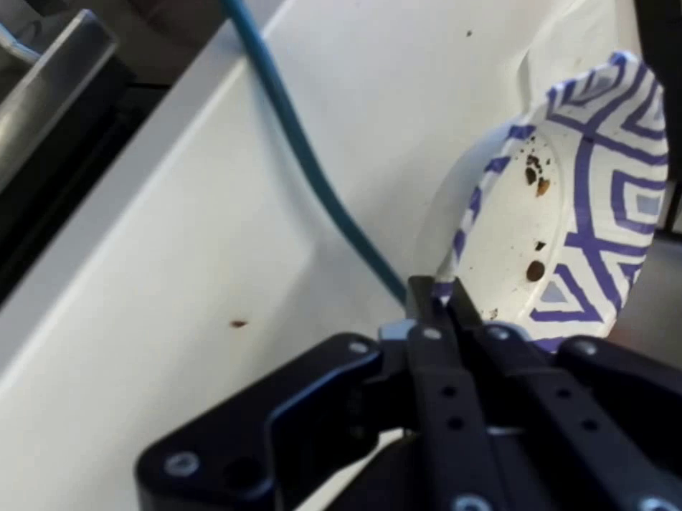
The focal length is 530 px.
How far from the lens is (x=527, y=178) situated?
22.3cm

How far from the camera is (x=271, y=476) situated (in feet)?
0.285

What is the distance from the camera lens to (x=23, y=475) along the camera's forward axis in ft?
0.646

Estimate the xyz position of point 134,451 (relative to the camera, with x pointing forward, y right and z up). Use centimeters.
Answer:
(22.7, -9.0, -8.5)

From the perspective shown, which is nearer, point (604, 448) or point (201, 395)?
point (604, 448)

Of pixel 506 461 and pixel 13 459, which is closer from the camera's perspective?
pixel 506 461

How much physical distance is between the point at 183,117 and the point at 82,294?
8.0 cm

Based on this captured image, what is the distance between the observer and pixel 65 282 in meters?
0.195

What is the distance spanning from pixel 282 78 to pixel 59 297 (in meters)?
0.127

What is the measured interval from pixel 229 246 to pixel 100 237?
0.178 ft

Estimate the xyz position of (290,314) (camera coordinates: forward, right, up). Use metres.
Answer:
(0.268, -0.026, -0.030)

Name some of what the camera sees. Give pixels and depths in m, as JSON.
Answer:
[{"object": "bowl", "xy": [591, 211], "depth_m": 0.241}]

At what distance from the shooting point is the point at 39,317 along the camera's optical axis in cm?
19.3

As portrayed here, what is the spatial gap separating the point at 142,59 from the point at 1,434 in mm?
167

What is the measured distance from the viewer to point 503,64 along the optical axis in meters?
0.340

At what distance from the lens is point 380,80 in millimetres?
271

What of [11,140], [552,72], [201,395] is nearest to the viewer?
[11,140]

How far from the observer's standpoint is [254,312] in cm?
25.2
